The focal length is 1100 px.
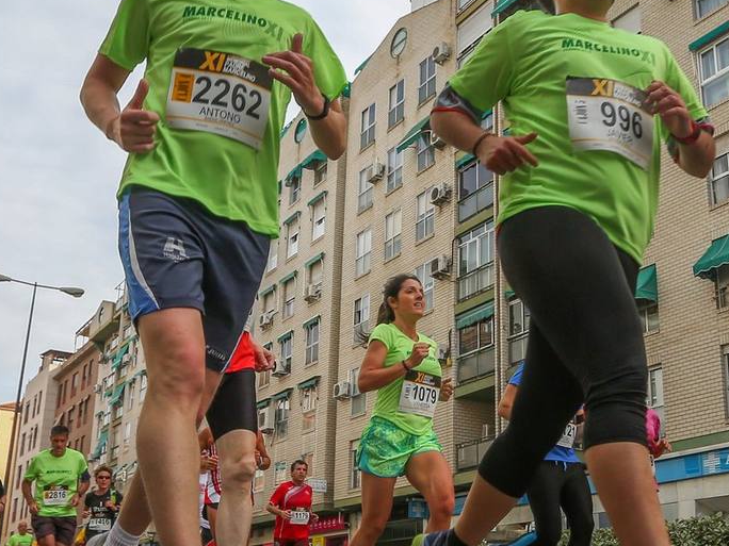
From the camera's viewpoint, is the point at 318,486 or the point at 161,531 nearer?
the point at 161,531

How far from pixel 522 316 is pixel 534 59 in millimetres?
29533

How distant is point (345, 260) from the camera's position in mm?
45689

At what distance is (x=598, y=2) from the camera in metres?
3.73

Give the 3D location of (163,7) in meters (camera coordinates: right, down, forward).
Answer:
(-0.61, -0.81, 3.33)

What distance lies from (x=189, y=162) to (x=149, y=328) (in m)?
0.52

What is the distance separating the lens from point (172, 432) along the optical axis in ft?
9.06

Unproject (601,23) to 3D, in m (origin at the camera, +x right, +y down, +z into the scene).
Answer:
(0.79, -0.83, 3.69)

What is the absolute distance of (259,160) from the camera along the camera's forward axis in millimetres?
3313

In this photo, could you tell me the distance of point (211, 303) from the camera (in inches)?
125

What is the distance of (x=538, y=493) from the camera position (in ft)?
21.7

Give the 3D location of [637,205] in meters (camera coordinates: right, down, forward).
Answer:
(0.82, -0.20, 3.34)

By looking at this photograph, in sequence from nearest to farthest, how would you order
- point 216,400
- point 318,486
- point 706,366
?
point 216,400, point 706,366, point 318,486

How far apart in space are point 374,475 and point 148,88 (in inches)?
146

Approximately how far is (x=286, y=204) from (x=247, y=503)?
166ft

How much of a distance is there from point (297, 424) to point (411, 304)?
4003 cm

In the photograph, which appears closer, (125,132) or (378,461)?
(125,132)

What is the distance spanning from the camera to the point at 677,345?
2638 cm

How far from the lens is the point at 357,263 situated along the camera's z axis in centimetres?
4474

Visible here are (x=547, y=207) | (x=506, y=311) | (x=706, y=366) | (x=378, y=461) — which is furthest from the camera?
(x=506, y=311)

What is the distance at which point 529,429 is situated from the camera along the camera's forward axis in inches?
135

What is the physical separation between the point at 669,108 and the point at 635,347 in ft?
2.61

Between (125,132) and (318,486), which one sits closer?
(125,132)
